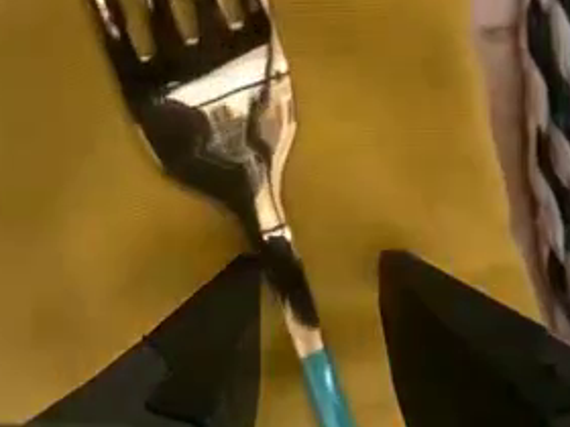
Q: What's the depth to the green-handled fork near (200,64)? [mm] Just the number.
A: 94
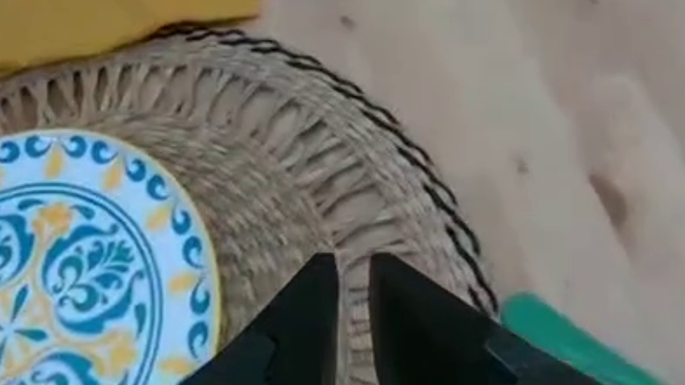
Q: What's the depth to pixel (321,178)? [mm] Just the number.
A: 285
